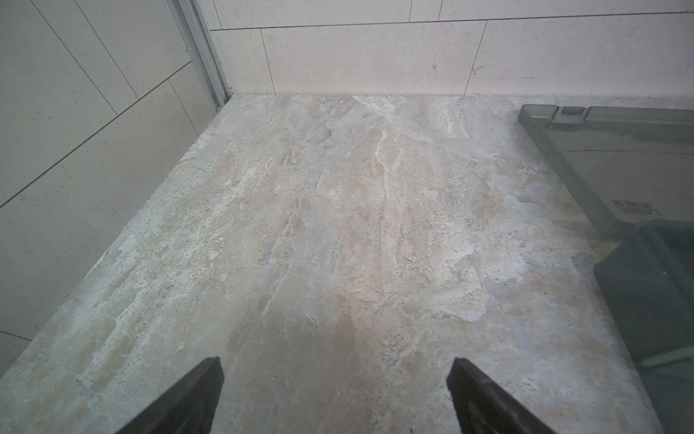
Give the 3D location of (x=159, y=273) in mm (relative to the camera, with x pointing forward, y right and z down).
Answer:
(201, -147, 36)

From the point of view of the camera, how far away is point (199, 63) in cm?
37.0

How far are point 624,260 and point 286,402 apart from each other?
214 mm

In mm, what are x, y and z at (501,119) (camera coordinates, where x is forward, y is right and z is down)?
(297, 203, -124)

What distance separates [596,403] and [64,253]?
15.79 inches

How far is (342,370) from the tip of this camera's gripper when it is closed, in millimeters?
63

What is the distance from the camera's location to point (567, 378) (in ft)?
0.453

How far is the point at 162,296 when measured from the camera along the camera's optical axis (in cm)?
18.8

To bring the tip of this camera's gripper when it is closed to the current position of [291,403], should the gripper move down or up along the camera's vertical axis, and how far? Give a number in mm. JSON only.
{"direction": "down", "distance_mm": 45}

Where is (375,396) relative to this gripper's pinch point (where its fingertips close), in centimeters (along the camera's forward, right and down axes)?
(4.5, 2.2, 4.1)

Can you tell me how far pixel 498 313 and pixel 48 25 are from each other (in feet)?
1.380

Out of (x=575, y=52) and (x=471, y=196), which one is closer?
(x=471, y=196)

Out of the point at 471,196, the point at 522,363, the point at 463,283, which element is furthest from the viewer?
the point at 471,196

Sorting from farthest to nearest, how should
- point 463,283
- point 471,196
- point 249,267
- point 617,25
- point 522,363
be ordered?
point 617,25
point 471,196
point 249,267
point 463,283
point 522,363

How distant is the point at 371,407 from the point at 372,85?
0.393m

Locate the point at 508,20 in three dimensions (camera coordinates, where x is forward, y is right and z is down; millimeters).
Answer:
(308, 218, -247)

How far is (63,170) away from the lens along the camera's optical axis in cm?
22.0

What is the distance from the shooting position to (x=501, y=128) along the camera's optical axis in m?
0.286

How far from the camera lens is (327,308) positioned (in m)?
0.173

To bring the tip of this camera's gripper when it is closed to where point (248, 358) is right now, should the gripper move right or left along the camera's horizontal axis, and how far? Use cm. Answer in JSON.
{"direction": "left", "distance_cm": 5.8}

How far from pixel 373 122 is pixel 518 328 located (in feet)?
0.839

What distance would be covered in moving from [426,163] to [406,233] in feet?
0.306

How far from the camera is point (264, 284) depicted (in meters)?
0.187

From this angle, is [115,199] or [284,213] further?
[115,199]

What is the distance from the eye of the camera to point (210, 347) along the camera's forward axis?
163mm

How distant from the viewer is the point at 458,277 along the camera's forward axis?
0.590 feet
